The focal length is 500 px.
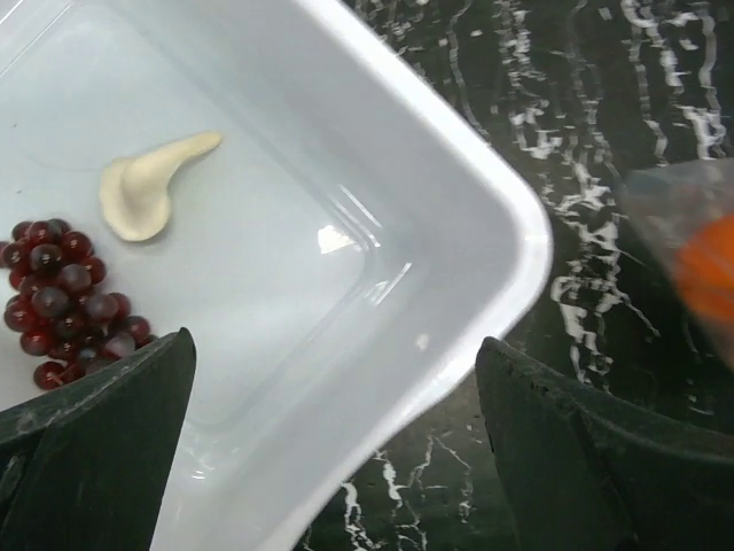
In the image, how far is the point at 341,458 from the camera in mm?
236

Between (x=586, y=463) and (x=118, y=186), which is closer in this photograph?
(x=586, y=463)

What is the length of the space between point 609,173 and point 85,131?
1.317ft

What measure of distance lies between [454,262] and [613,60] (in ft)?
0.704

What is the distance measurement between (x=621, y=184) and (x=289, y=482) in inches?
12.79

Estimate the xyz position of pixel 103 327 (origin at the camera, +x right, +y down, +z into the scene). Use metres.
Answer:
(-0.176, 0.035, 0.321)

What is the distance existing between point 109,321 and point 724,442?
1.094 ft

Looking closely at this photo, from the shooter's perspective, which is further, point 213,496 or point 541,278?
point 213,496

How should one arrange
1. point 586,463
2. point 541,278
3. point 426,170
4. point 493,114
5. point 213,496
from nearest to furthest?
point 586,463
point 541,278
point 426,170
point 213,496
point 493,114

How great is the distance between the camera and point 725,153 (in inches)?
15.61

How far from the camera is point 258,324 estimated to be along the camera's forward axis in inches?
14.56

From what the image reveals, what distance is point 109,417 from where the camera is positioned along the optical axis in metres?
0.093

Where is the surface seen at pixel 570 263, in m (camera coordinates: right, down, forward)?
(0.156, -0.009, 0.388)

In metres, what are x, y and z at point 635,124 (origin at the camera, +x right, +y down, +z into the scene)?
(0.207, -0.116, 0.392)

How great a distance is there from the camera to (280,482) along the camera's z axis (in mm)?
280

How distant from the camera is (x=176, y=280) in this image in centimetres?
36.6

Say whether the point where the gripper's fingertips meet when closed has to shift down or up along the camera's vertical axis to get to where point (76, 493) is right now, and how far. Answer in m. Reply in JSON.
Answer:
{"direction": "down", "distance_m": 0.017}

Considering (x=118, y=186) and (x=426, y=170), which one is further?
(x=118, y=186)

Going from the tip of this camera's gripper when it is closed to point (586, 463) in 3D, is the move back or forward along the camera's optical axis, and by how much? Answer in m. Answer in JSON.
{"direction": "back", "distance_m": 0.067}

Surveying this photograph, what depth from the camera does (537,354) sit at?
15.20 inches

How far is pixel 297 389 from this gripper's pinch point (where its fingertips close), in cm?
23.2

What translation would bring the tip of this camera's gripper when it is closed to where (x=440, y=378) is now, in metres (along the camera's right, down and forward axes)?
(0.045, 0.028, 0.085)

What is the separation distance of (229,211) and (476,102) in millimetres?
205

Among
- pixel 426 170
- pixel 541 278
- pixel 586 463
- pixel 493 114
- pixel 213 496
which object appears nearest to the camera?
pixel 586 463

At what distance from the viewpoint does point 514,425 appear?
0.382 feet

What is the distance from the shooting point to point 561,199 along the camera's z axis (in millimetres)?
388

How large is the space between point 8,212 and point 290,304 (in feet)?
0.736
